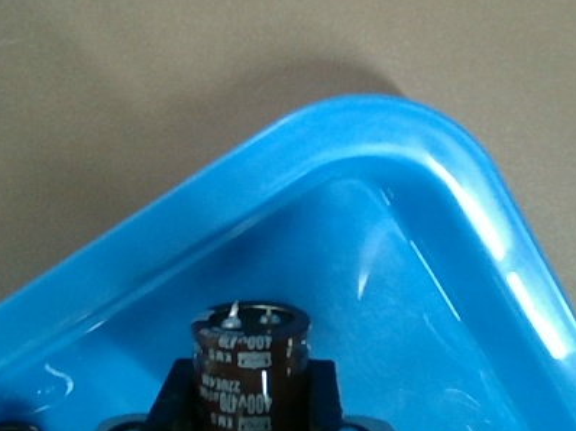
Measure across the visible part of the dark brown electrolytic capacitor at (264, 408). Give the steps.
Actual size ≈ 2.6 cm
Edge pixels: (199, 409), (309, 408)
Size in the image = √((309 − 199)² + (409 − 408)²) = 110 px
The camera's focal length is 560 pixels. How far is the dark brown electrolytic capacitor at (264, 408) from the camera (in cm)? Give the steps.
Depth = focal length × actual size / size in the image = 560 × 2.6 / 110 = 13.2 cm
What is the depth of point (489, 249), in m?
0.13
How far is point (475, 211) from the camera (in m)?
0.13
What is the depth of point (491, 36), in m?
0.15
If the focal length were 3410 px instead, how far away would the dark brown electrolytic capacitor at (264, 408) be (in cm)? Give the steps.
Depth = focal length × actual size / size in the image = 3410 × 2.6 / 110 = 80.6 cm
